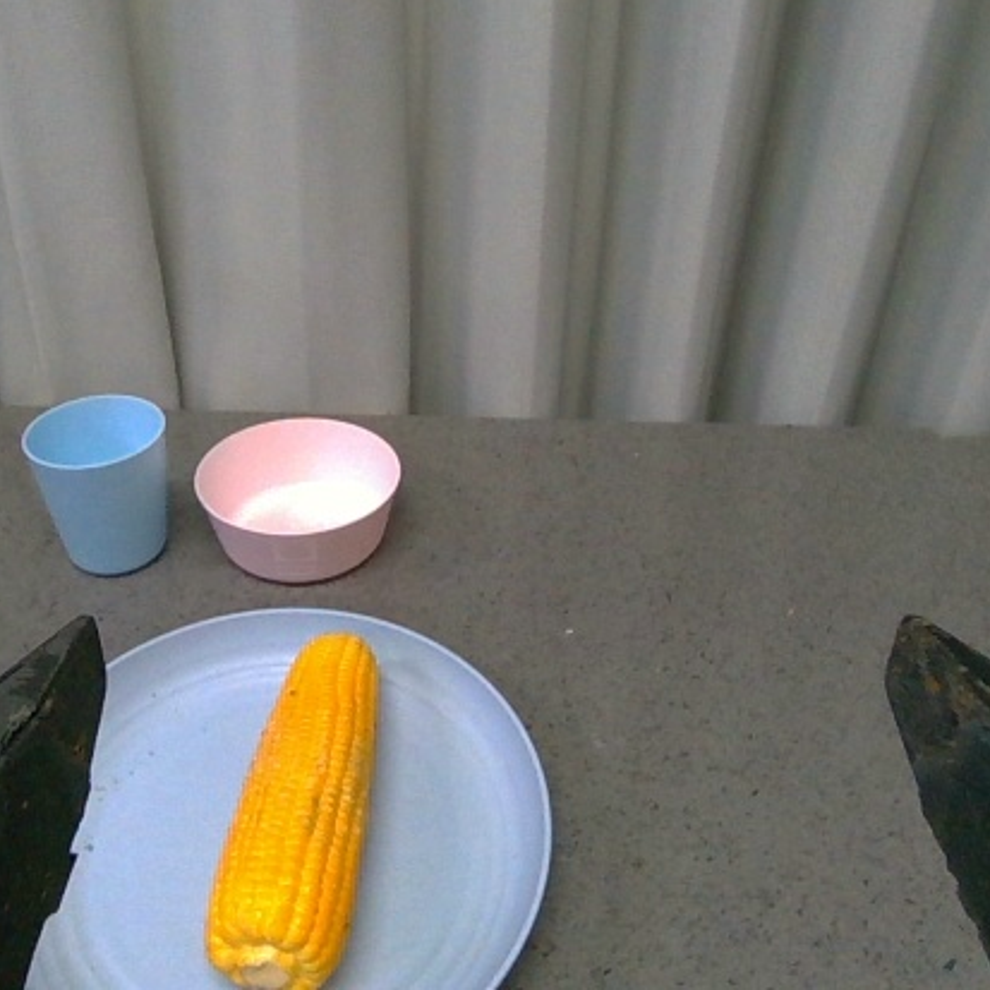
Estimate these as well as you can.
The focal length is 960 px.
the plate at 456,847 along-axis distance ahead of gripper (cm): 17.2
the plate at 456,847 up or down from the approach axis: down
